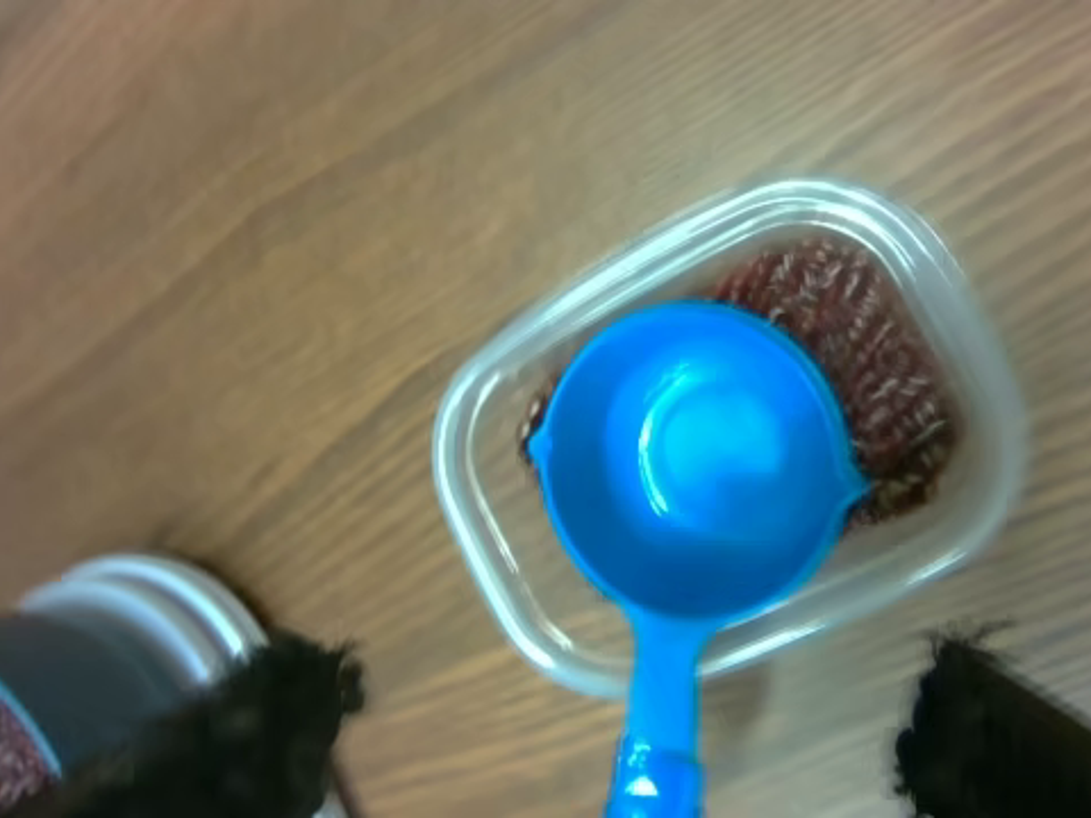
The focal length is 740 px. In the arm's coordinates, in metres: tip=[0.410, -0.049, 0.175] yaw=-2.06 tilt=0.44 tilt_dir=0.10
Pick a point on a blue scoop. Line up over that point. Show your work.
Blue scoop: at (692, 441)
Going straight down, the gripper lands at: (748, 493)
Gap right in the image ≈ -0.019 m
Gap up in the image ≈ 0.014 m
Image right, in the arm's axes = (cos(yaw), sin(yaw)) = (cos(-2.06), sin(-2.06)) = (-0.470, -0.883)
Image up, in the arm's axes = (-sin(yaw), cos(yaw)) = (0.883, -0.470)
Move = gap right × image right + gap up × image up = -0.019 × (-0.470, -0.883) + 0.014 × (0.883, -0.470) = (0.021, 0.010) m
Target = tip + move = (0.410, -0.049) + (0.021, 0.010) = (0.431, -0.039) m
Distance to move = √(0.021² + 0.010²) = 0.023 m
Lined up to begin with (within 0.02 m)? 0.023 ≥ 0.02, so no
